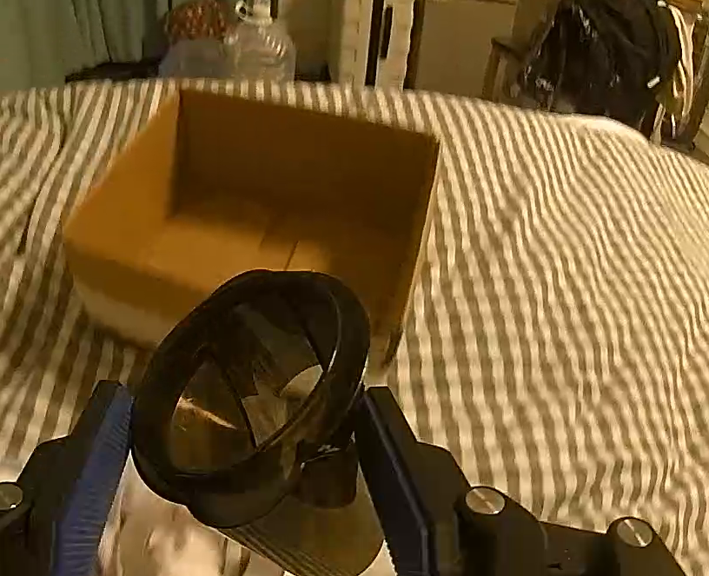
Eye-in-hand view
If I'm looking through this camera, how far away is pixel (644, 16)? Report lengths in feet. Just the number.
4.1
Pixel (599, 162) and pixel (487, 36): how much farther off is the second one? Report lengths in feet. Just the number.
4.5
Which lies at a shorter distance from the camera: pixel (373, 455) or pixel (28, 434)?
pixel (373, 455)
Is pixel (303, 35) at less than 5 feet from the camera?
No
